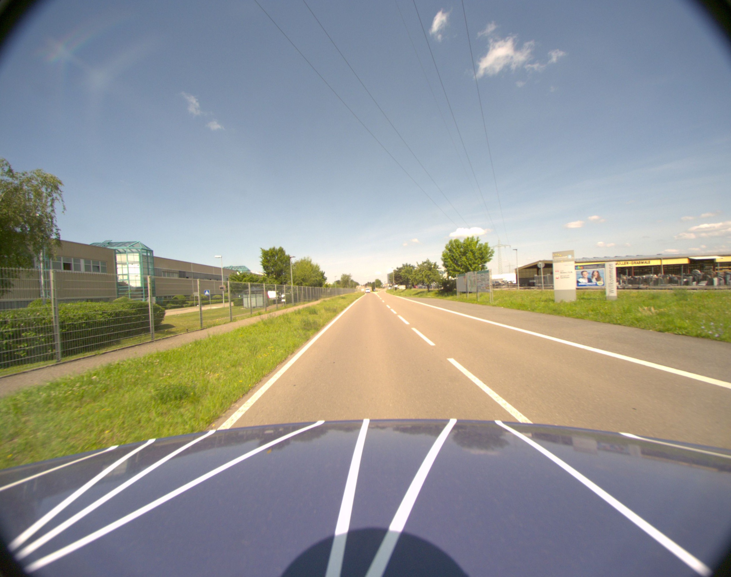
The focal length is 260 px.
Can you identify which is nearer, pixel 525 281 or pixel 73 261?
pixel 73 261

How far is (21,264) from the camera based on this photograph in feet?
39.7

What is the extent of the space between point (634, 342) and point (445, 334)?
493 cm

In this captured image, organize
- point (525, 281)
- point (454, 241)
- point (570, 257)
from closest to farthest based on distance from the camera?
point (570, 257), point (454, 241), point (525, 281)

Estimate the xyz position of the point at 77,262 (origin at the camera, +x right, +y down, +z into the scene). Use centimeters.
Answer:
(-3949, -389, 3498)

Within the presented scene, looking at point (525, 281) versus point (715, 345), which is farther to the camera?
point (525, 281)

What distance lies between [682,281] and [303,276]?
4252cm

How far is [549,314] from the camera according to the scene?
42.3 ft

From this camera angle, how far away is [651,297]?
12.5 m

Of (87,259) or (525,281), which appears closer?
(87,259)

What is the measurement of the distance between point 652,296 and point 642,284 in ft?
83.5

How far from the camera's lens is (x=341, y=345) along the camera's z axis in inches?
301

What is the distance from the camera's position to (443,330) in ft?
32.3

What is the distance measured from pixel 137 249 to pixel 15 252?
37143mm

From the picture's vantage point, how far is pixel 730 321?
25.6 ft

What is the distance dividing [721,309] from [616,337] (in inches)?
197

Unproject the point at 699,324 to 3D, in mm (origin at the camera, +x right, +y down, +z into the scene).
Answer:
(10416, 1027, 8035)

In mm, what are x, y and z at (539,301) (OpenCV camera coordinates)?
(11704, 695, 17404)

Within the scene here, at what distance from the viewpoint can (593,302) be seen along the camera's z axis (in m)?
14.1

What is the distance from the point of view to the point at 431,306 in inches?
806

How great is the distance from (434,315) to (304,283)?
80.7 feet

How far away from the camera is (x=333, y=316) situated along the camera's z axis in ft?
49.5

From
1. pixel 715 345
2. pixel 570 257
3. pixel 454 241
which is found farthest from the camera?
pixel 454 241
